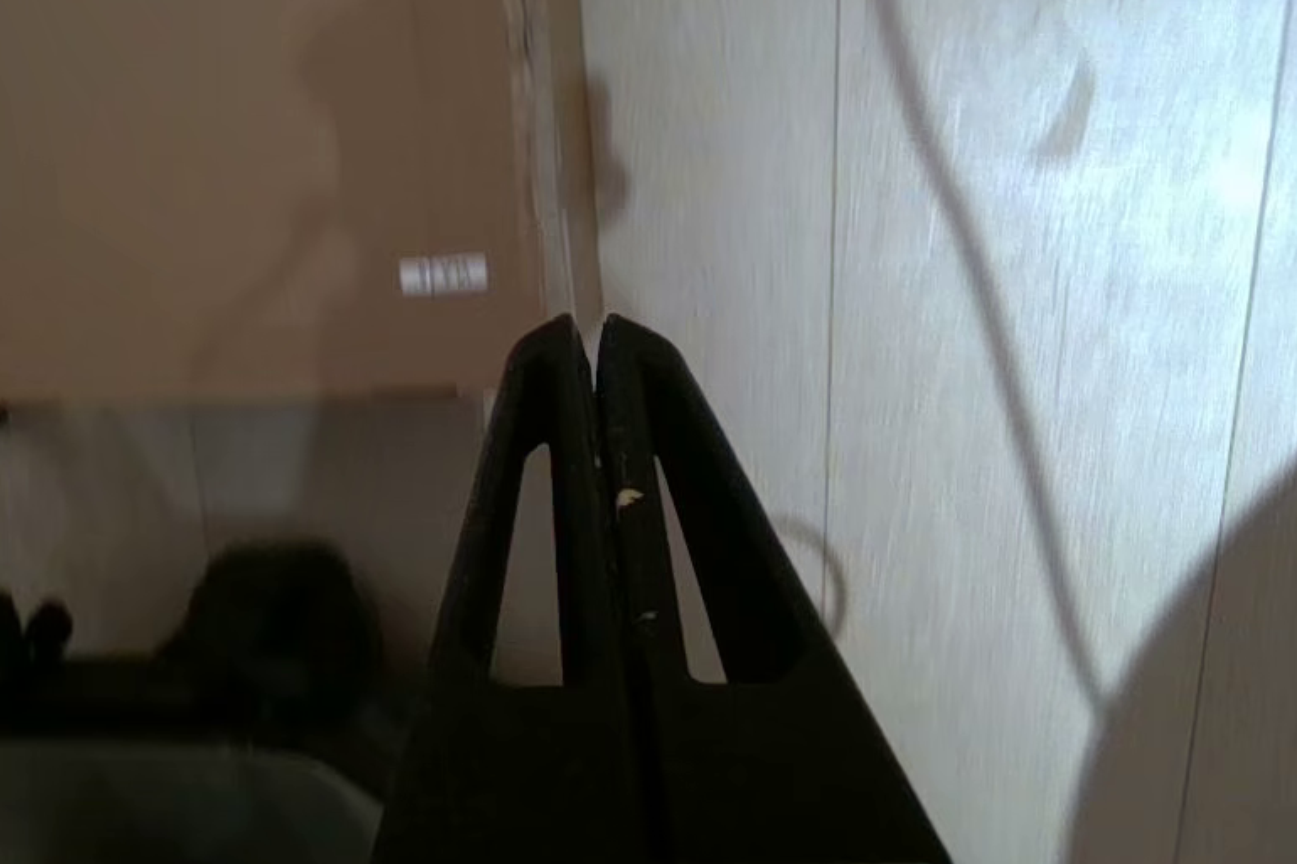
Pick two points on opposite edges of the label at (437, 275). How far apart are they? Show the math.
True span ≈ 4.2 cm
Endpoints: (397, 279), (488, 272)
Span in pixels = √((488 − 397)² + (279 − 272)²) = 91 px
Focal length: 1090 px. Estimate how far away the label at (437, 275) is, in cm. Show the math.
Distance from the camera = focal length × true span ÷ span in pixels = 1090 × 4.2 ÷ 91 = 50.3 cm
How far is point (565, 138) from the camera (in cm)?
54.7
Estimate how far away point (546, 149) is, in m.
0.500
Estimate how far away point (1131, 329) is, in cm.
57.4
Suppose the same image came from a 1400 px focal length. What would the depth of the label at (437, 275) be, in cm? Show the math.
Distance from the camera = focal length × true span ÷ span in pixels = 1400 × 4.2 ÷ 91 = 64.6 cm
